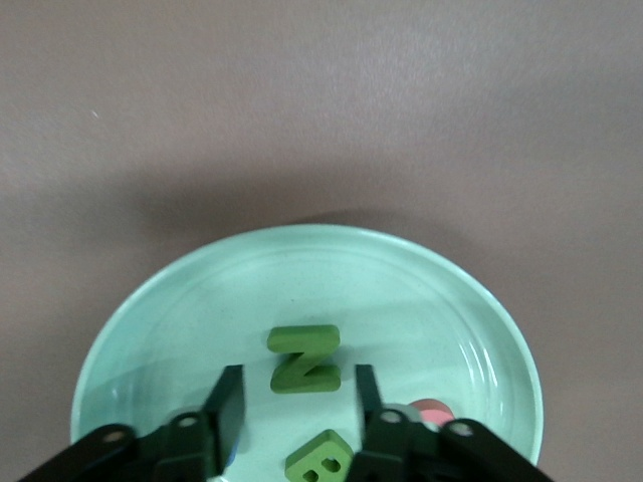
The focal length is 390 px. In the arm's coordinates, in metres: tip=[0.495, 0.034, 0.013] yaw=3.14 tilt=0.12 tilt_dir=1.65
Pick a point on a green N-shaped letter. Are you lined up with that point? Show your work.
Green N-shaped letter: pixel (304, 357)
Spot straight below the gripper: (299, 371)
Gap right in the picture ≈ 0.003 m
Gap up in the picture ≈ 0.007 m
Picture right, in the arm's axes = (cos(yaw), sin(yaw)) = (cos(3.14), sin(3.14)) = (-1.000, 0.002)
Picture up, in the arm's axes = (-sin(yaw), cos(yaw)) = (-0.002, -1.000)
Move = gap right × picture right + gap up × picture up = 0.003 × (-1.000, 0.002) + 0.007 × (-0.002, -1.000) = (-0.003, -0.007) m
New position = tip + move = (0.495, 0.034) + (-0.003, -0.007) = (0.492, 0.027) m
Length of the move = √((-0.003)² + (-0.007)²) = 0.008 m
Lined up (within 0.02 m)? 0.008 < 0.02, so yes
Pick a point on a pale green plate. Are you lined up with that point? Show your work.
Pale green plate: pixel (180, 311)
Spot straight below the gripper: (299, 371)
Gap right in the picture ≈ -0.050 m
Gap up in the picture ≈ 0.030 m
Picture right, in the arm's axes = (cos(yaw), sin(yaw)) = (cos(3.14), sin(3.14)) = (-1.000, 0.002)
Picture up, in the arm's axes = (-sin(yaw), cos(yaw)) = (-0.002, -1.000)
Move = gap right × picture right + gap up × picture up = -0.050 × (-1.000, 0.002) + 0.030 × (-0.002, -1.000) = (0.050, -0.030) m
New position = tip + move = (0.495, 0.034) + (0.050, -0.030) = (0.545, 0.004) m
Length of the move = √(0.050² + (-0.030)²) = 0.058 m
Lined up (within 0.02 m)? 0.058 ≥ 0.02, so no
